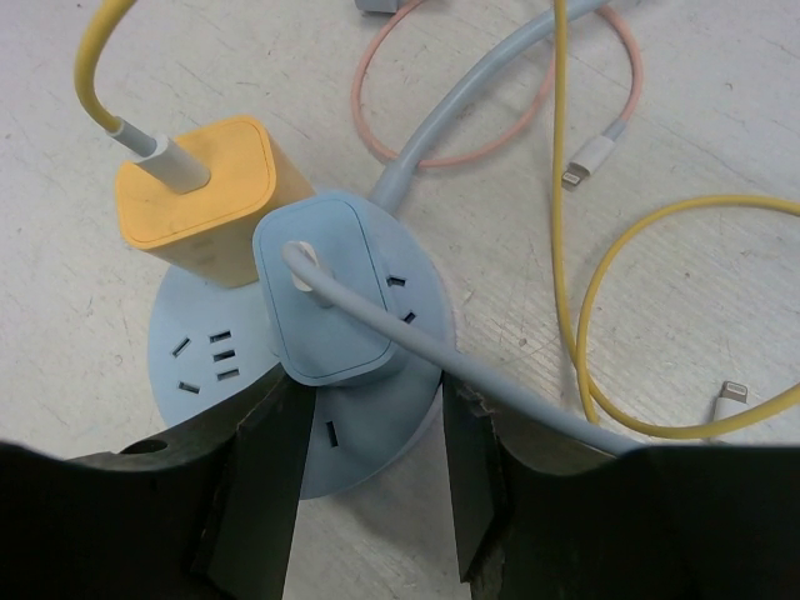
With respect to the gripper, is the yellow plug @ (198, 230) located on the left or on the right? left
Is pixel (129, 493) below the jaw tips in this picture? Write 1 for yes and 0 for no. 1
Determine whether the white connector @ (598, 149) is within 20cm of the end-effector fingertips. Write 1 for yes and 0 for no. 1
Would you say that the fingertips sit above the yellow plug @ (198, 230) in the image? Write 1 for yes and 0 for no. 0
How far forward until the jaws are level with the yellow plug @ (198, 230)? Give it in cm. 0.8cm
